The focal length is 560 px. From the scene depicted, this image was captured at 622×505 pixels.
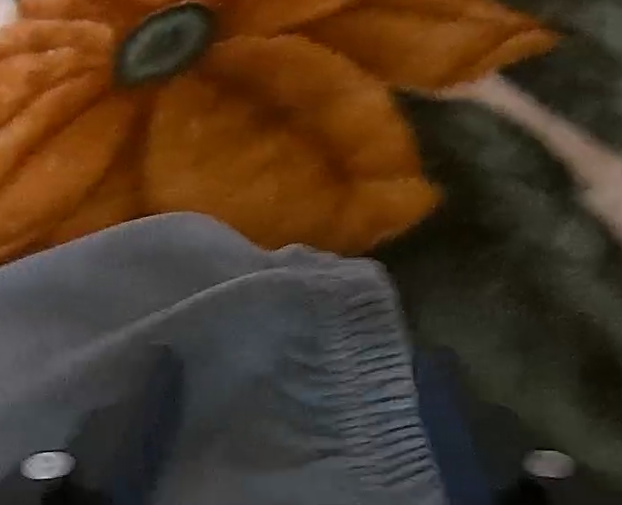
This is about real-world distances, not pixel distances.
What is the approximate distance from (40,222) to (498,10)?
0.302m

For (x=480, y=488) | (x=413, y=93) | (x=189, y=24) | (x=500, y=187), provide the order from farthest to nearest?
(x=189, y=24) → (x=413, y=93) → (x=500, y=187) → (x=480, y=488)

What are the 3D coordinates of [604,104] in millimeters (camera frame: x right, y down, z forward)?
(135, -65, 225)

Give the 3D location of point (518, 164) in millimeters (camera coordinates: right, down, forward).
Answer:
(86, -36, 220)

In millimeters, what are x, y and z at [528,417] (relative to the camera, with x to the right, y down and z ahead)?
(69, 53, 163)

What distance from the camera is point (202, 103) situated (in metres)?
0.325

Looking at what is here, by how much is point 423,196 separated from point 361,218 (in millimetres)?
27

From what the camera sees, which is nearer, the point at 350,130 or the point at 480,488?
the point at 480,488

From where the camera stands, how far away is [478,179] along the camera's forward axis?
223 mm

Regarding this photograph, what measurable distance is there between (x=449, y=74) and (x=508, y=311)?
13.9cm

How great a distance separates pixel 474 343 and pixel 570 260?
4.8 centimetres

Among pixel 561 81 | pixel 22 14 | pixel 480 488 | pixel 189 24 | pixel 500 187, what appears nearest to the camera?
pixel 480 488

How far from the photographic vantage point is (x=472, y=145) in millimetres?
233

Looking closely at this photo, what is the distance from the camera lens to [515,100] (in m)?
0.242

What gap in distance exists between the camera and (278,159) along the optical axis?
0.868ft

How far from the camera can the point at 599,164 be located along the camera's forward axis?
208mm

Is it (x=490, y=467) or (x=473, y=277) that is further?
(x=473, y=277)

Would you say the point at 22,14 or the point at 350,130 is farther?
the point at 22,14

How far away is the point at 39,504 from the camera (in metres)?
0.074

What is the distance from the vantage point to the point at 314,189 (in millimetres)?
246

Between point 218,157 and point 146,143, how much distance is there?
0.060 meters

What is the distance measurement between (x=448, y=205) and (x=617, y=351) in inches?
3.53

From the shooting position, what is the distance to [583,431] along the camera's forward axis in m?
0.154
